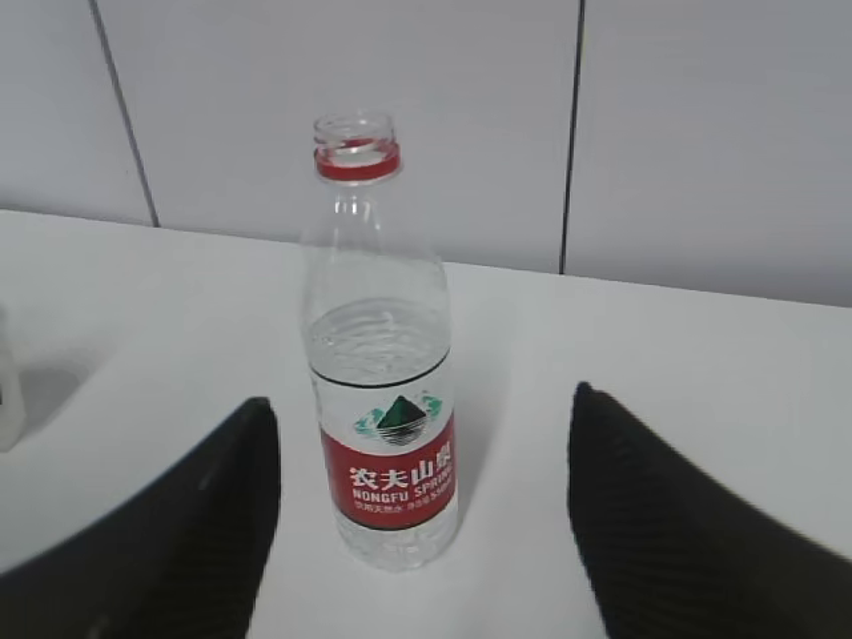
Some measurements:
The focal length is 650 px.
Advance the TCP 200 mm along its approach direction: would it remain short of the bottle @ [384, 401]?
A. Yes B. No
B
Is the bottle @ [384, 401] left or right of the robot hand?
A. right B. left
B
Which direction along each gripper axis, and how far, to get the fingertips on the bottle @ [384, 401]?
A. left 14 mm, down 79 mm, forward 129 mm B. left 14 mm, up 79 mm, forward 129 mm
A
